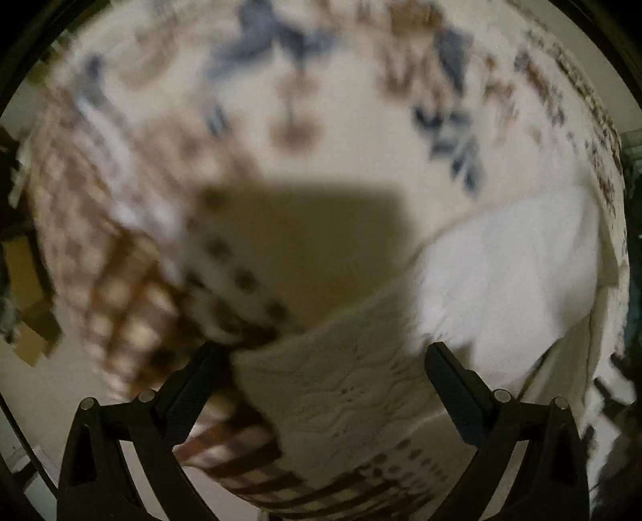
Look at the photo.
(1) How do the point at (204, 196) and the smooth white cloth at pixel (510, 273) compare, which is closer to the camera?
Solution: The closer one is the point at (204, 196).
